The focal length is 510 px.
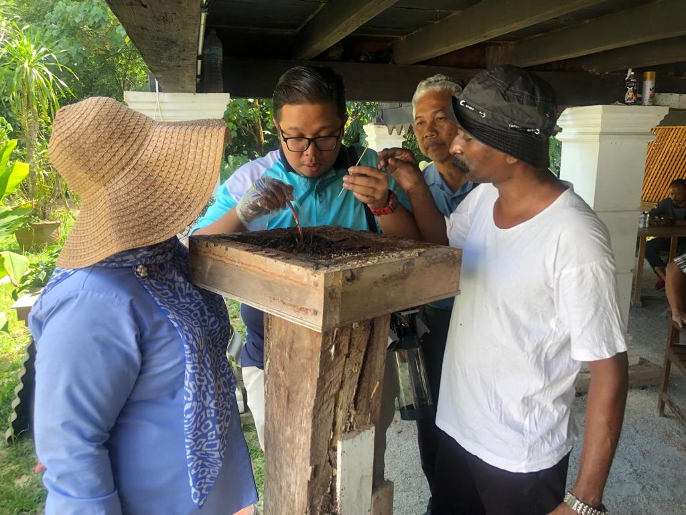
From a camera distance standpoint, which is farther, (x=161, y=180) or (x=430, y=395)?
(x=430, y=395)

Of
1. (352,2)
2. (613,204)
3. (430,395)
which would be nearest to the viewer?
(430,395)

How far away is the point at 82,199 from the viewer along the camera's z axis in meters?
1.14

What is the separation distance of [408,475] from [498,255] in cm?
222

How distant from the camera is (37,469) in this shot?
1.23 m

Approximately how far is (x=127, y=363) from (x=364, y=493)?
0.70 meters

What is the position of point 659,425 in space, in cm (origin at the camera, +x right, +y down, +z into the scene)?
(232, 123, 373)

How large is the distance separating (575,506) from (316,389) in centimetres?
82

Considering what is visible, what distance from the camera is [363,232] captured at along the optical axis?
1.54 m

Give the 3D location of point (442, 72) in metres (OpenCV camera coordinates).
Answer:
(0.80, -1.49, 4.09)

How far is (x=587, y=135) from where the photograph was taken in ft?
13.1

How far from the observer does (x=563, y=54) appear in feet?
10.8

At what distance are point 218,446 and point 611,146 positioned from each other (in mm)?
3858

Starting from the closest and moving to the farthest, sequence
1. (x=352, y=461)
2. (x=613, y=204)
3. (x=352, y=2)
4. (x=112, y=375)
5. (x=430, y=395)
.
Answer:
(x=112, y=375)
(x=352, y=461)
(x=430, y=395)
(x=352, y=2)
(x=613, y=204)

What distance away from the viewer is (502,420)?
149 centimetres

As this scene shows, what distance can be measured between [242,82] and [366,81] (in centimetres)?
95

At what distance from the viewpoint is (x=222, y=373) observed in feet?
4.43

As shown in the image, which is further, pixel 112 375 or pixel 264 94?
pixel 264 94

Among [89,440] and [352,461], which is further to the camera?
[352,461]

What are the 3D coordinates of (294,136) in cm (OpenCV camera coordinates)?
(-17, -42, 176)

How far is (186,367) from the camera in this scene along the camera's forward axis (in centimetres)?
114

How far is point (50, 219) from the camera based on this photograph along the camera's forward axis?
955cm

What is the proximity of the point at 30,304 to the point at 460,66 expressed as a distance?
16.9 feet
